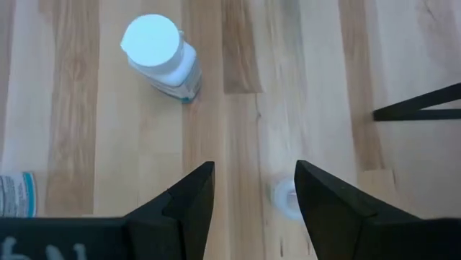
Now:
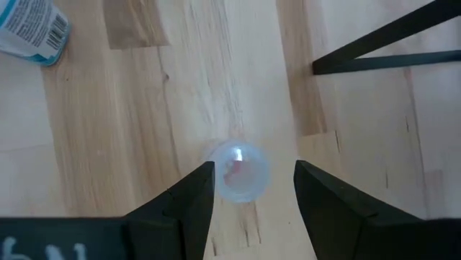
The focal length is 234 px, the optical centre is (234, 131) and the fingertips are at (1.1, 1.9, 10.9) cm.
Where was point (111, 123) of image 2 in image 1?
[219, 144]
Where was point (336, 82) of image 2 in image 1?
[396, 129]
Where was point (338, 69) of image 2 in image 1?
[397, 118]
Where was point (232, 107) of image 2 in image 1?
[304, 140]
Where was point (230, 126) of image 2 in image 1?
[302, 155]
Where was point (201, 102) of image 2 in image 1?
[282, 135]
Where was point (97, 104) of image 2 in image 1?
[212, 130]
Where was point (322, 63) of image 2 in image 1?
[382, 112]
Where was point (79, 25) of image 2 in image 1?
[207, 78]
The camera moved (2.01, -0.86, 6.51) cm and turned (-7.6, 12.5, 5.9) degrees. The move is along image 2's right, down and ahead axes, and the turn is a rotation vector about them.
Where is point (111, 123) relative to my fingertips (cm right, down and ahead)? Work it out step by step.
Match in image 1: (219, 144)
Lens distortion: small
Without the rotation = (219, 144) rotated by (7.6, -12.5, -5.9) degrees = (166, 117)
Parallax in x = 166 - 111 = 55 px
Pixels from centre = 166 - 234 = -68 px
Depth = (focal length * move right - pixels from centre * move ahead) / parallax = (234 * 2.01 - (-68) * 6.51) / 55 = (470.34 - (-442.68)) / 55 = 913.02 / 55 = 16.6 cm
Right of the camera = (x - centre x) * depth / focal length = (111 - 234) * 16.6 / 234 = -8.7 cm
Down from the camera = (y - centre y) * depth / focal length = (123 - 131) * 16.6 / 234 = -0.6 cm
Offset = (right, down, depth) - fingertips = (-8.7, -0.6, 16.6) - (1.1, 1.9, 10.9) = (-9.8, -2.5, 5.7) cm
Would closing now pinch that exact spot? no
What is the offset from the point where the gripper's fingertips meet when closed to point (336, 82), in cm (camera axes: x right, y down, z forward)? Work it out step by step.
Match in image 1: (396, 129)
Lens distortion: small
Without the rotation = (396, 129) rotated by (7.6, -12.5, -5.9) degrees = (329, 87)
Parallax in x = 329 - 336 = -7 px, too small to triangulate
Depth ~ 20.7 cm
Right of the camera = (x - centre x) * depth / focal length = (336 - 234) * 20.7 / 234 = 9.0 cm
Down from the camera = (y - centre y) * depth / focal length = (82 - 131) * 20.7 / 234 = -4.3 cm
Offset = (right, down, depth) - fingertips = (9.0, -4.3, 20.7) - (1.1, 1.9, 10.9) = (7.9, -6.2, 9.8) cm
Would closing now pinch that exact spot? no
